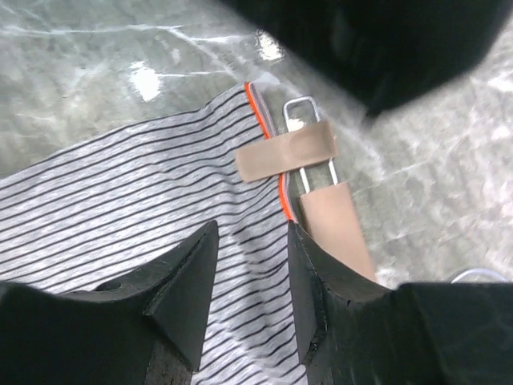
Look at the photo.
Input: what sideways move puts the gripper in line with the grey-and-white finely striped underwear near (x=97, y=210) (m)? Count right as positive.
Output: -0.10
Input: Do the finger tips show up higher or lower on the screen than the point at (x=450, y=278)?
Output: higher
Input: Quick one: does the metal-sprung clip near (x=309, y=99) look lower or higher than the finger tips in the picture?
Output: higher
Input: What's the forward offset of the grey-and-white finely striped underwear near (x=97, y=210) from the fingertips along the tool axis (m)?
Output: 0.03
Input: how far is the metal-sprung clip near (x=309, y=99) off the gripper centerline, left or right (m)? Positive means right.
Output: +0.03
